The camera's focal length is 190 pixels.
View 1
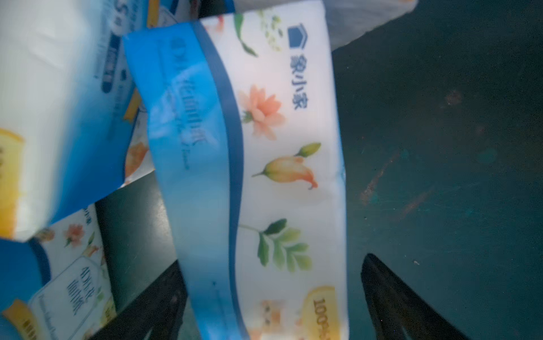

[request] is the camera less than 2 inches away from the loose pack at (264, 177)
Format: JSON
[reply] {"estimate": false}
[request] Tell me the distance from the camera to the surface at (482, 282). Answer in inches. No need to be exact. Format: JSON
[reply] {"estimate_in": 8}
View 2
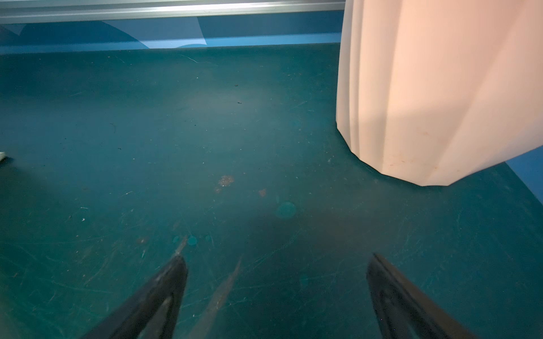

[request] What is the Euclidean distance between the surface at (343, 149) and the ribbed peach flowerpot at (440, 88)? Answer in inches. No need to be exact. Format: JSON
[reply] {"estimate_in": 5}
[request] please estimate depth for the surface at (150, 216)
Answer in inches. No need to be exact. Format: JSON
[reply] {"estimate_in": 7}
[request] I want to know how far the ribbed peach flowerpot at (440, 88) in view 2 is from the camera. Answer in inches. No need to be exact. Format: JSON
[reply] {"estimate_in": 4}
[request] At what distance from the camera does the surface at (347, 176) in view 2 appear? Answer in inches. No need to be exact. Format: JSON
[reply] {"estimate_in": 8}
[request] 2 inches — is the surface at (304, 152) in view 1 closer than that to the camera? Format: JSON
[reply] {"estimate": false}
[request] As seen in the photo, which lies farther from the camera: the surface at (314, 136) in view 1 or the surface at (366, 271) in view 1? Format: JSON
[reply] {"estimate": "surface at (366, 271) in view 1"}
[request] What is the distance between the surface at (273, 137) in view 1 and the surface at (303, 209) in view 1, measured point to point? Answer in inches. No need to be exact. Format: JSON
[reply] {"estimate_in": 1}
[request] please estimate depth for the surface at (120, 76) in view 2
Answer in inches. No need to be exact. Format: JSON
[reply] {"estimate_in": 13}
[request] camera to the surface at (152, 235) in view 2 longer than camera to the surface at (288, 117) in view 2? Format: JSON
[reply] {"estimate": false}
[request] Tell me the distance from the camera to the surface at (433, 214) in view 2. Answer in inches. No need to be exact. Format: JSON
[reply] {"estimate_in": 7}
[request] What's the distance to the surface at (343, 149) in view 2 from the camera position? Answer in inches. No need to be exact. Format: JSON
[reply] {"estimate_in": 9}
